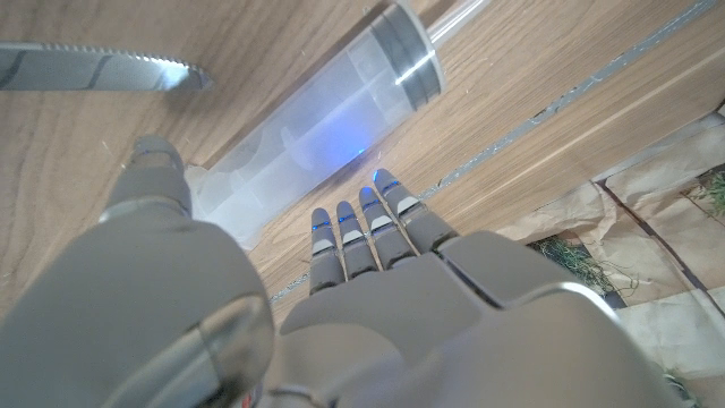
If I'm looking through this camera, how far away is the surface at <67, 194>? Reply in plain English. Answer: I'd estimate 16.7 cm.
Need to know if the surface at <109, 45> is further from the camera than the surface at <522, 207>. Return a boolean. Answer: false
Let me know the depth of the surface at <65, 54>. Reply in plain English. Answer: Close to 11.2 cm.
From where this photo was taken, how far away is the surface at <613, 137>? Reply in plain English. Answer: The camera is 33.3 cm from the surface at <613, 137>.
